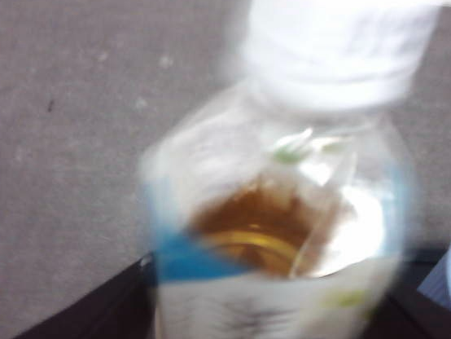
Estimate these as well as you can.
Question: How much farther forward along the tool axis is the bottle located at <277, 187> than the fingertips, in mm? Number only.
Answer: 54

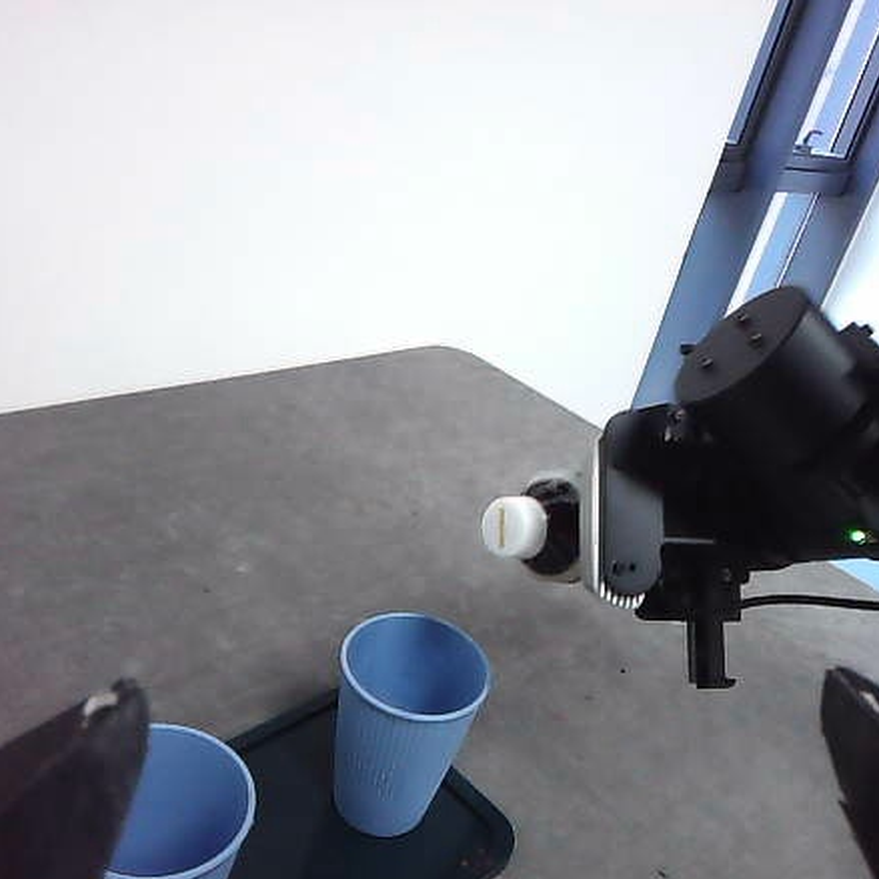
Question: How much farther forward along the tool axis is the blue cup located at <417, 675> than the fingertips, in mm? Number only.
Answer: 364

